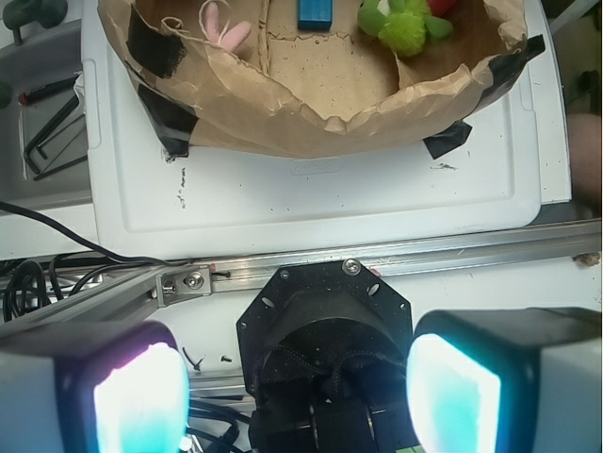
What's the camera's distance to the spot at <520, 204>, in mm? around 302 millimetres
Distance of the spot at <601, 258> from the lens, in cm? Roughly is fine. around 31 centimetres
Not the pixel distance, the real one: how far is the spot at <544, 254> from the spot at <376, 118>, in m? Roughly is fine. around 0.27 metres
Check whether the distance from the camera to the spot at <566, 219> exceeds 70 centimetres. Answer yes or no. no
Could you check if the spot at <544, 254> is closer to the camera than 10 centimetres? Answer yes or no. no
